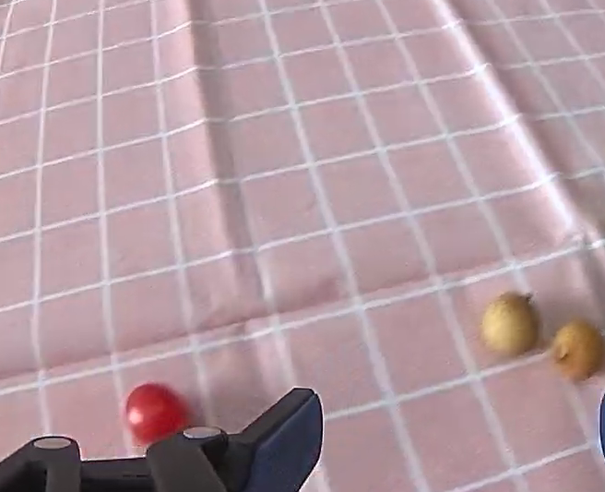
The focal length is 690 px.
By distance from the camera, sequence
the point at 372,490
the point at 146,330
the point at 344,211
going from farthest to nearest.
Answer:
the point at 344,211
the point at 146,330
the point at 372,490

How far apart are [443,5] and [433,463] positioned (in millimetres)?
309

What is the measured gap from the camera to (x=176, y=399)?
28.2 cm

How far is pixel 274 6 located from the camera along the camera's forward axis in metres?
0.455

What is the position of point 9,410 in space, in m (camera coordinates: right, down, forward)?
(-0.142, 0.076, 0.300)

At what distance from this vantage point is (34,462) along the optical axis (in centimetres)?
9.3

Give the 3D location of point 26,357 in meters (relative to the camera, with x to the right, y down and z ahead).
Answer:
(-0.137, 0.053, 0.314)

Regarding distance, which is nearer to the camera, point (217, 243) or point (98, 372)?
point (98, 372)

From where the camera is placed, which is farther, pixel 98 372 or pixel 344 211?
pixel 344 211

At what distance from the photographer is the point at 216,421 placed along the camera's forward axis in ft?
0.959

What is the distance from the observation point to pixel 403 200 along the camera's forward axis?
0.352 m

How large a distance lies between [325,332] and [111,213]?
0.135 metres

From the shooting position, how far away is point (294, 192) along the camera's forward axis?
36.0 cm

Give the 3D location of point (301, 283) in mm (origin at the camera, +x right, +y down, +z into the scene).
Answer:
(-1, 18, 326)

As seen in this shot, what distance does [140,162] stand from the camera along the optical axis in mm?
380

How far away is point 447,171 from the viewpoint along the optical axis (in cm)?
36.2

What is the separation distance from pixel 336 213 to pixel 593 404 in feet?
0.516

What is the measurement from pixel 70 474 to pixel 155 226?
10.56 inches

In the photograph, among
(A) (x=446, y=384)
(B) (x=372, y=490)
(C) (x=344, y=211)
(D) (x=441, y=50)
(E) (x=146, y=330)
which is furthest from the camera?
(D) (x=441, y=50)

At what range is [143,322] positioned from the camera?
32.0 cm

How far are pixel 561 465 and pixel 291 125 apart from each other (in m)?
0.233

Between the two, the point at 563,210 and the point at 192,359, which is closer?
the point at 192,359
